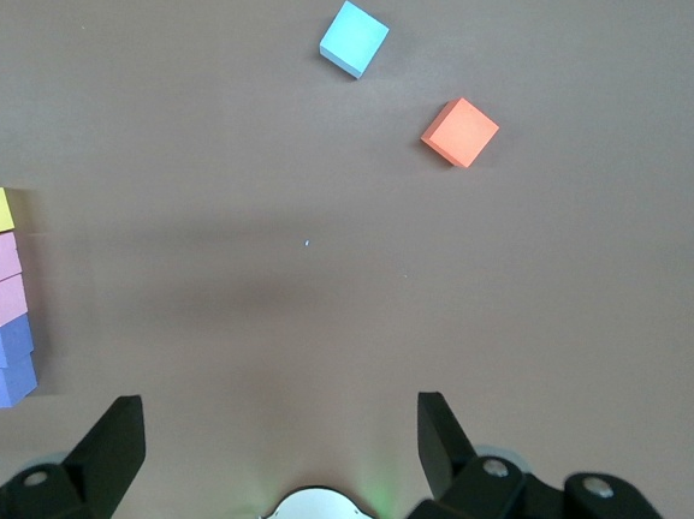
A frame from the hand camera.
1. Suppose the image is cut in two down the middle and only the left piece is saved. Is the orange cube at (460,131) in the saved piece?
no
2. In the horizontal range covered by the light blue cube at (353,39) and the orange cube at (460,131), is the orange cube at (460,131) at the right or left end?
right
3. A curtain is lowered over the photo from its top edge. Which of the orange cube at (460,131) or the light blue cube at (353,39) gets covered first?
the light blue cube
4. Turn the image a quarter turn counterclockwise. Which of the light blue cube at (353,39) or the orange cube at (460,131) would then be further right?
the orange cube
